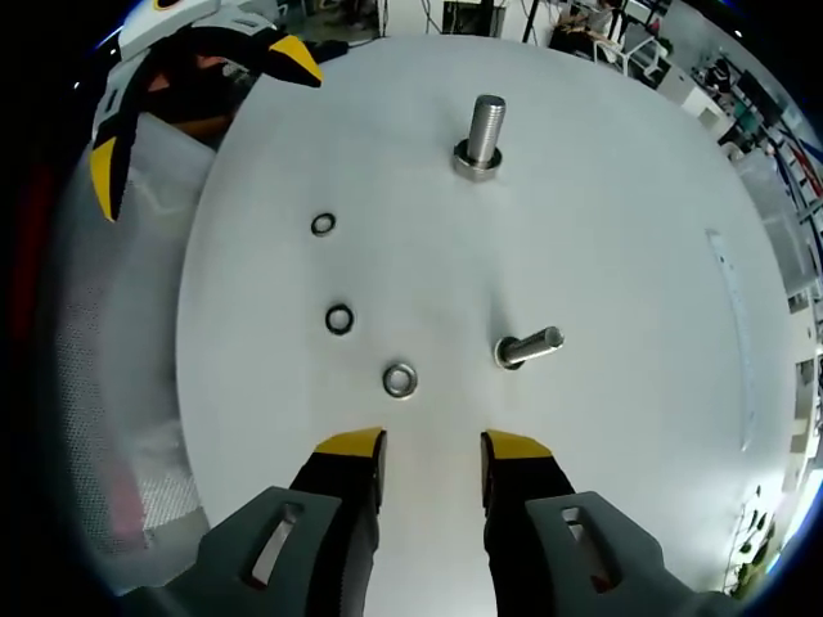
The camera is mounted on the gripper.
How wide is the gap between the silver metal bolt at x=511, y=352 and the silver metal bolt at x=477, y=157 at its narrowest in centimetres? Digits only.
11
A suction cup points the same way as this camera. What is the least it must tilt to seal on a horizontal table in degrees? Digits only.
16
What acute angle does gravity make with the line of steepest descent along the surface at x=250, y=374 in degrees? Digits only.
90
